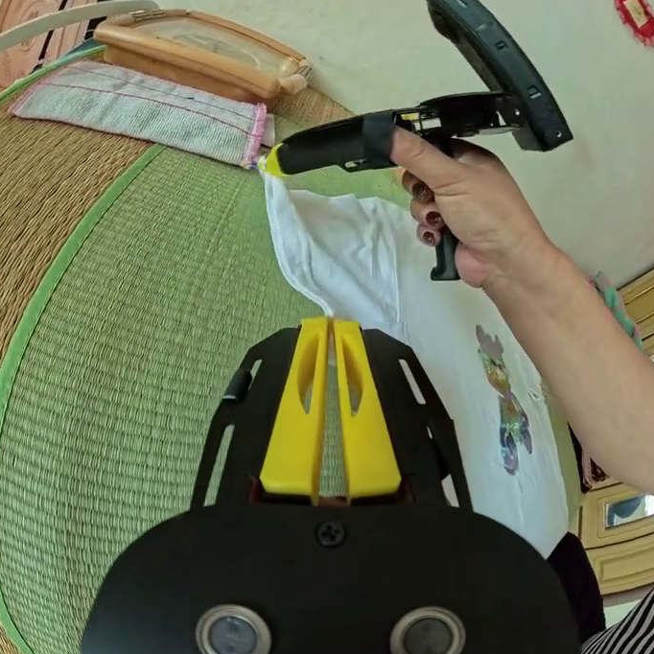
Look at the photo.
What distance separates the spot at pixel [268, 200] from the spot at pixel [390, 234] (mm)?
203
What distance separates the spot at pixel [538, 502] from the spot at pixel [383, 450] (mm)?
542
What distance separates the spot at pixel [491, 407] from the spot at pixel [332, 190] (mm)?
402
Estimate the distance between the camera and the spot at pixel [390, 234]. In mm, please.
390
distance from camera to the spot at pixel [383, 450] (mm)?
68
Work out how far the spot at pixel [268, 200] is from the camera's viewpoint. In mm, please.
262
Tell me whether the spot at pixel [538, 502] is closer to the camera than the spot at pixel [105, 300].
nope
